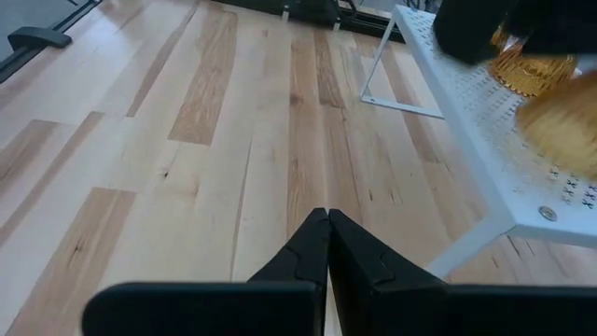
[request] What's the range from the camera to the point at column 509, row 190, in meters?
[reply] 0.174
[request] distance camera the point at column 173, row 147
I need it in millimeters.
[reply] 318
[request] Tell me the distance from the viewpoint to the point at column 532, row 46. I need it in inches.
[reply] 5.2
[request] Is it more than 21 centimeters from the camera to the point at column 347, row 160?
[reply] yes
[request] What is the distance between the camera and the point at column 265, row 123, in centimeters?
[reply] 37.7
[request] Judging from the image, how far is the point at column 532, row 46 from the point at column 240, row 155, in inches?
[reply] 10.4
